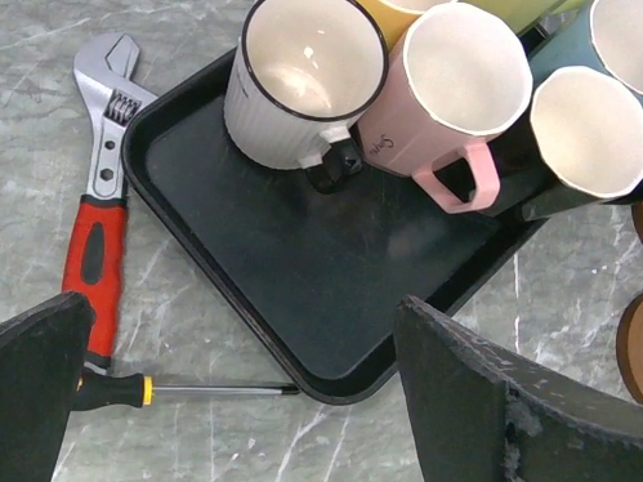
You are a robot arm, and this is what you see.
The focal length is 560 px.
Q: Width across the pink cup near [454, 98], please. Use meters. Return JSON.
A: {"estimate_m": 0.074}
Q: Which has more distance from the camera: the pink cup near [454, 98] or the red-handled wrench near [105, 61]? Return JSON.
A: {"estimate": "red-handled wrench"}
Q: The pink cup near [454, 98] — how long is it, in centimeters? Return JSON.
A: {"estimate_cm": 11.1}
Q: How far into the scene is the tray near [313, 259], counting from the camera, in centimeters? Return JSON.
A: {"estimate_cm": 39.4}
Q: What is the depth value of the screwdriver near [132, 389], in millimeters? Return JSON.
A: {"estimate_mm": 332}
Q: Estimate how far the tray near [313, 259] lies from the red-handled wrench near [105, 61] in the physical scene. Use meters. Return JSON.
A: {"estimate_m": 0.200}
